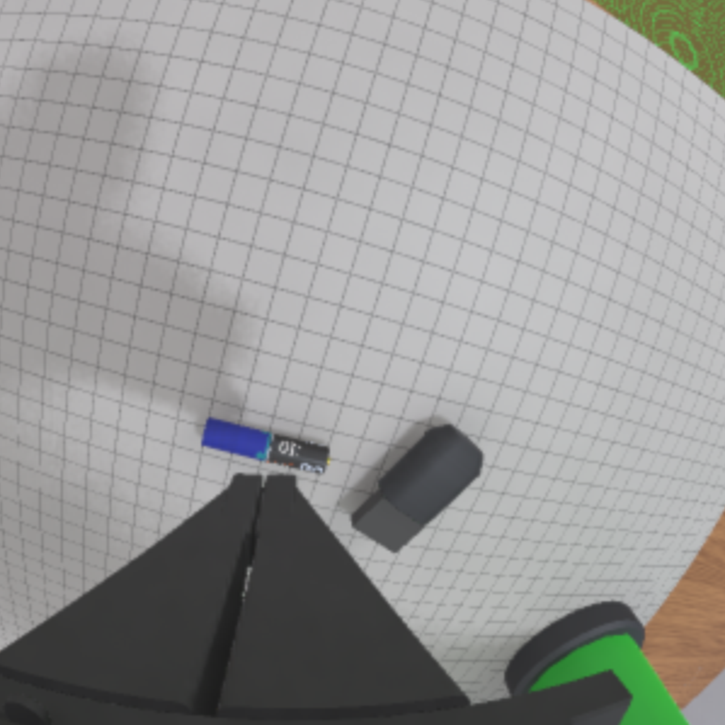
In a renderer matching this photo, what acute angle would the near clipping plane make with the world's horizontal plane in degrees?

20

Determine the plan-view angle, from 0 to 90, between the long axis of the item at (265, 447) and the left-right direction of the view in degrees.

17

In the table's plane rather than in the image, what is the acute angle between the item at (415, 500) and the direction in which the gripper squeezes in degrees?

50

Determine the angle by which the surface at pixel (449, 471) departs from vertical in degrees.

89

